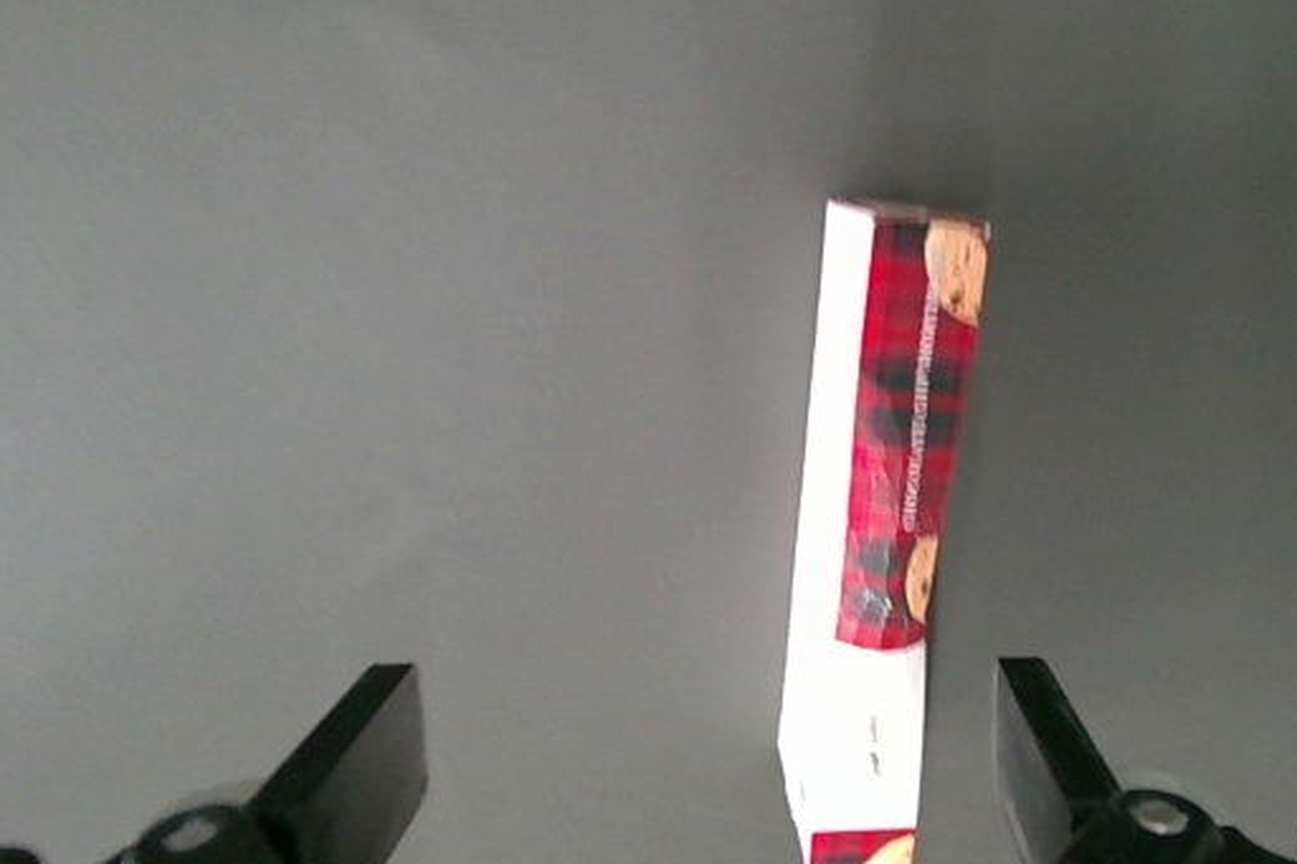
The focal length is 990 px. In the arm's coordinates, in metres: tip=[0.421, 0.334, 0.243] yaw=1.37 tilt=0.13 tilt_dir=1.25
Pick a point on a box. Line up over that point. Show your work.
Box: pixel (903, 269)
Where the gripper would land: (664, 373)
Offset right in the image ≈ 0.077 m
Offset up in the image ≈ 0.047 m
Image right, in the arm's axes = (cos(yaw), sin(yaw)) = (cos(1.37), sin(1.37)) = (0.199, 0.980)
Image up, in the arm's axes = (-sin(yaw), cos(yaw)) = (-0.980, 0.199)
Move = offset right · image right + offset up · image up = 0.077 · (0.199, 0.980) + 0.047 · (-0.980, 0.199) = (-0.031, 0.085) m
Goal = tip + move = (0.421, 0.334) + (-0.031, 0.085) = (0.390, 0.419) m
Length of the move = √((-0.031)² + 0.085²) = 0.090 m
Lined up before moving (within 0.02 m)? 0.090 ≥ 0.02, so no
